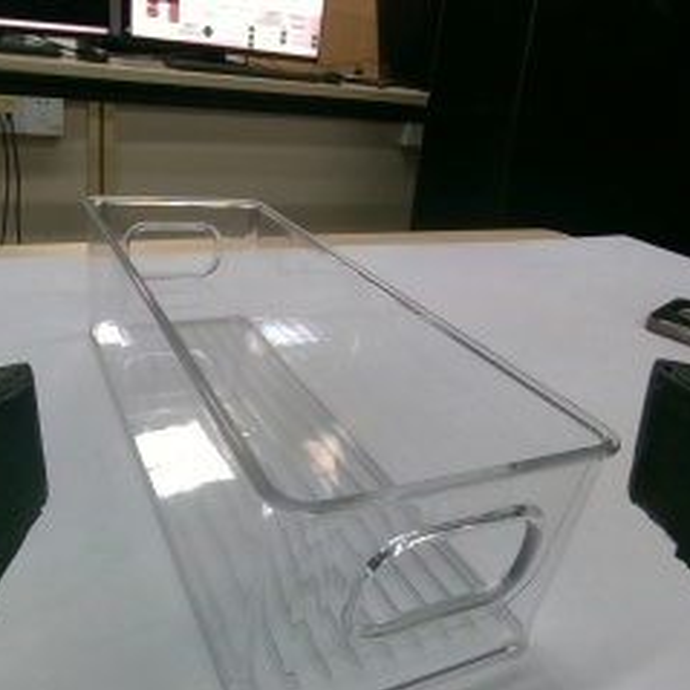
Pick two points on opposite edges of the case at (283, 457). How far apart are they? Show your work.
Real size ≈ 13.3 cm
Edge pixels: (191, 600), (391, 290)
Apparent size = √((391 - 191)² + (600 - 290)²) = 369 px
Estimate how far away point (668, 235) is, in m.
1.43
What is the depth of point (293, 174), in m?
1.79
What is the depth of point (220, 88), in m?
1.20
